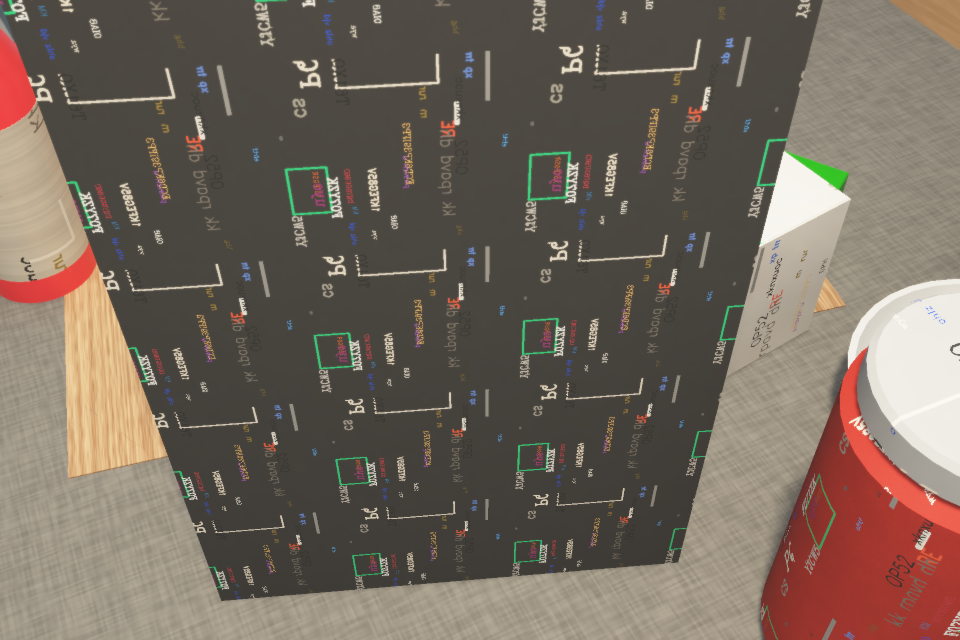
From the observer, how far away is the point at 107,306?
0.526 meters

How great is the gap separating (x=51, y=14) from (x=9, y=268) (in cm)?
31.4

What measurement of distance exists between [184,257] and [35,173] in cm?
23.9

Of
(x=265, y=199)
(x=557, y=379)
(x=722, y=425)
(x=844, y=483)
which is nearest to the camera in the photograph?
(x=265, y=199)

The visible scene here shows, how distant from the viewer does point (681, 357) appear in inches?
13.12

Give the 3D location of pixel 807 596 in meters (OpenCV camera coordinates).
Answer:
(0.110, 0.093, 0.355)

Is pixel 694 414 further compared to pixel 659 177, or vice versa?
pixel 694 414

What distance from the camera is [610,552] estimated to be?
0.416 m

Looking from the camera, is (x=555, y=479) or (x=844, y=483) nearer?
(x=844, y=483)

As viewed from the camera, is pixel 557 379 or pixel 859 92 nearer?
pixel 557 379

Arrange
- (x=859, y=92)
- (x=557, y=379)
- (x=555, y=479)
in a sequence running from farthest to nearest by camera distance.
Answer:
(x=859, y=92) → (x=555, y=479) → (x=557, y=379)

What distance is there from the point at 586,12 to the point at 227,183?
9.8cm

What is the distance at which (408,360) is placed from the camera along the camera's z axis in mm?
322

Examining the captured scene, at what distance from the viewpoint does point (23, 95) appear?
0.462 metres

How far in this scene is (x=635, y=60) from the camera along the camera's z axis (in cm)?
25.2

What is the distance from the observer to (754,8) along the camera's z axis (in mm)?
244

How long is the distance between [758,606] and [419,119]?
0.256 meters

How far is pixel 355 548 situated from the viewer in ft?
1.302

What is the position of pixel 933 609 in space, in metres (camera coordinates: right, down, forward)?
(0.134, 0.085, 0.313)

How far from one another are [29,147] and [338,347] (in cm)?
24.0

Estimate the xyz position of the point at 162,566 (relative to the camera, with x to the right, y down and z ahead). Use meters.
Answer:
(-0.128, 0.099, 0.427)

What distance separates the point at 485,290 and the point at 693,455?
4.56 inches

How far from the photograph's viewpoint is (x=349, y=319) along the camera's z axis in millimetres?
307
